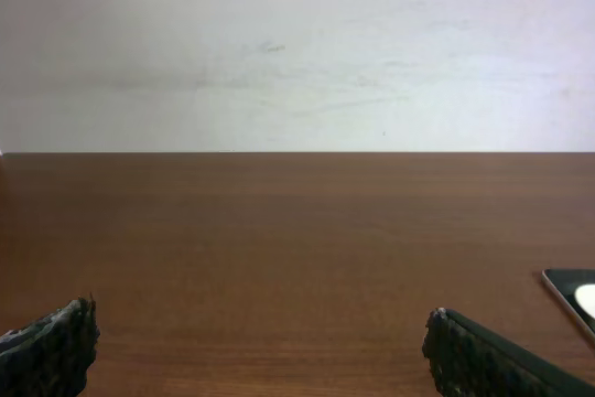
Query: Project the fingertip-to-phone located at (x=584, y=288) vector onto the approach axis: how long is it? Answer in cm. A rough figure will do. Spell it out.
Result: nineteen centimetres
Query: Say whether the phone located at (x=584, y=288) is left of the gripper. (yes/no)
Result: no
